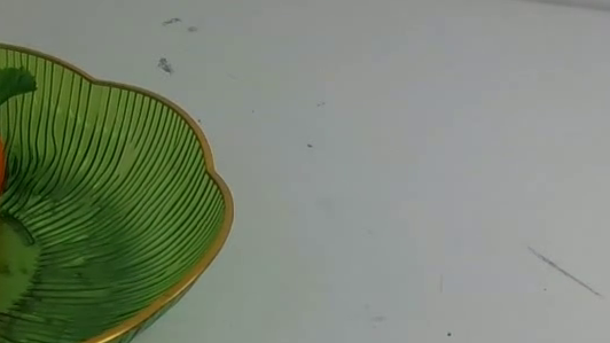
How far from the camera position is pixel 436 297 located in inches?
16.88

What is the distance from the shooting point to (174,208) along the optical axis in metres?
0.421

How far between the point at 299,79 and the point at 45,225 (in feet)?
0.723

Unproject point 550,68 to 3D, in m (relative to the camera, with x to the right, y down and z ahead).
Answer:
(0.150, -0.062, 0.669)

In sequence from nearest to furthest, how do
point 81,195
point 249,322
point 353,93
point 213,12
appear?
point 249,322 < point 81,195 < point 353,93 < point 213,12

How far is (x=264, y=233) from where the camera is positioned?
0.455m

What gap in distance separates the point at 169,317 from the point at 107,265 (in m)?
0.035

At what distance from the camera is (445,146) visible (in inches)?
21.89

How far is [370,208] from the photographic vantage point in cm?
48.8

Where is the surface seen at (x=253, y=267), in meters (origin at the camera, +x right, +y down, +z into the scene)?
(-0.021, 0.040, 0.429)

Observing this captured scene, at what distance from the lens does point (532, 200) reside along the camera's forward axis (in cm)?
51.4

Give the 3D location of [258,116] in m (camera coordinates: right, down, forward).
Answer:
(-0.025, -0.029, 0.559)

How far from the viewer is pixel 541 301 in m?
0.437

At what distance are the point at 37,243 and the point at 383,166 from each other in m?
0.186

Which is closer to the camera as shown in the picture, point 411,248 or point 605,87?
point 411,248

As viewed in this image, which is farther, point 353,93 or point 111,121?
point 353,93

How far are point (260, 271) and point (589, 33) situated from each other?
391mm

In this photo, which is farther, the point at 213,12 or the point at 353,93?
the point at 213,12

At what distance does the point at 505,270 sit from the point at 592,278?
3.8 centimetres

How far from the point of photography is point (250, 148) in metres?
0.525

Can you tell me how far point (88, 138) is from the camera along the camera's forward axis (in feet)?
1.539

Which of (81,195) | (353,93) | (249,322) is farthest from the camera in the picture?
(353,93)

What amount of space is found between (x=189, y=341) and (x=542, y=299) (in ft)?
0.499
